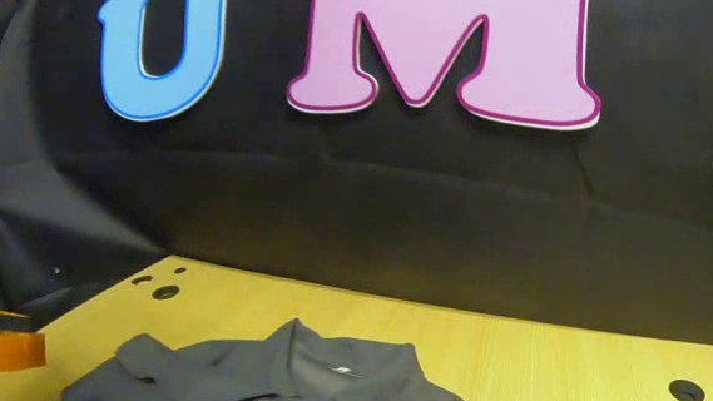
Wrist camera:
### How far does the camera sit from the surface at (237, 104)? [cm]
52.2 centimeters

### Compute the depth of the surface at (144, 310) in camera coordinates. [cm]
58.5 centimeters

### From the camera, how far is the surface at (135, 77)? [cm]
55.0 centimeters

### Is the surface at (390, 84) at less than 67 centimeters from the camera? Return a boolean.
true

### I'd like the distance from the camera to the surface at (95, 246). [cm]
69.5 centimeters

### How far would I have to move to get from the surface at (139, 174) to the surface at (390, 84) in a straight line? [cm]
49.1 centimeters

### How far back from the surface at (115, 377) is the surface at (139, 174) along the optical axis? [cm]
27.6 centimeters

